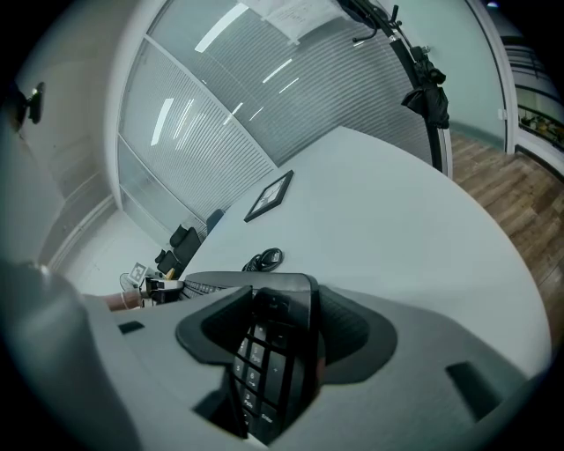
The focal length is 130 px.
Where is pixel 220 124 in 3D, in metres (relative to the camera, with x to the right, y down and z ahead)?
(-0.393, -0.612, 0.689)

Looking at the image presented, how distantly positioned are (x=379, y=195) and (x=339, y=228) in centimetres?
6.3

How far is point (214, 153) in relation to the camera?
0.831 m

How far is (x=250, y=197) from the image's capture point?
27.17 inches

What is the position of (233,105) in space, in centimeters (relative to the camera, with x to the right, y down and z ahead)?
(-29.0, -67.8, 60.3)

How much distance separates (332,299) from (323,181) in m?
0.232

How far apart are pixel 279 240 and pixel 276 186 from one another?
28.6cm

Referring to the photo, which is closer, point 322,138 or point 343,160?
point 343,160

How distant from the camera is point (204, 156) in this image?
0.855m

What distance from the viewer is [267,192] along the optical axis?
1.555ft

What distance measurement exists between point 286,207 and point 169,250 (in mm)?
3244

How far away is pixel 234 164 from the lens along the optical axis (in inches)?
33.97

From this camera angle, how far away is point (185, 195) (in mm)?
1170

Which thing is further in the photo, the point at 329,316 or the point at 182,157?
the point at 182,157

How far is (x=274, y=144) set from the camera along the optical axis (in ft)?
2.410

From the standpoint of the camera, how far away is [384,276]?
82mm

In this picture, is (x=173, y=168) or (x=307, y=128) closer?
(x=307, y=128)
